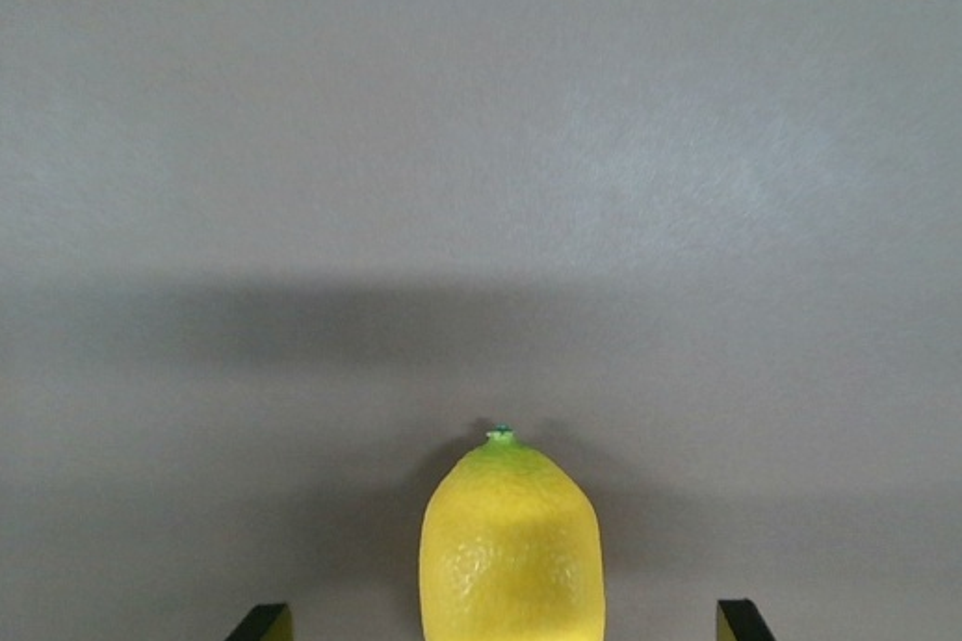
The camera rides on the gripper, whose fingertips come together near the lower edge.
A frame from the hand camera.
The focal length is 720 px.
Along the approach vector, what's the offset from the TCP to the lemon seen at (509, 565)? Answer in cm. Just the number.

4.1

